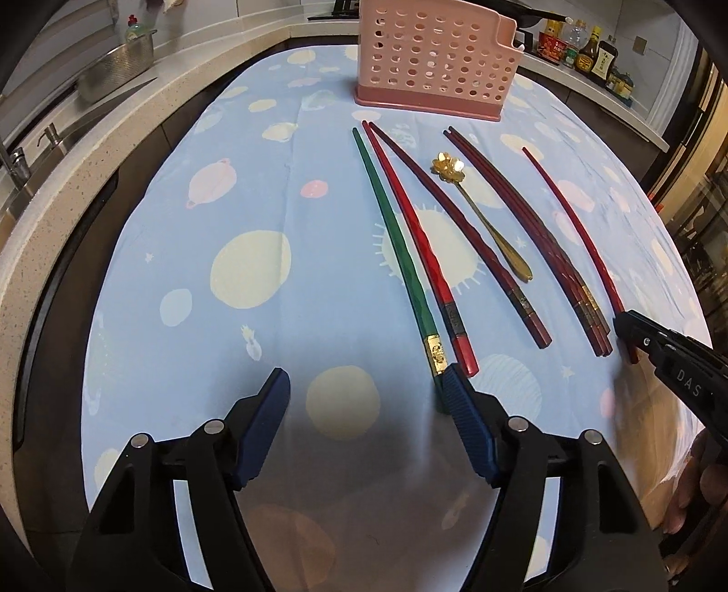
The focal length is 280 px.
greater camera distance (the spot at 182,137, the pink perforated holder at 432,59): the spot at 182,137
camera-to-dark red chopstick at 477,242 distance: 16.6 centimeters
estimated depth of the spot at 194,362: 12.4 centimeters
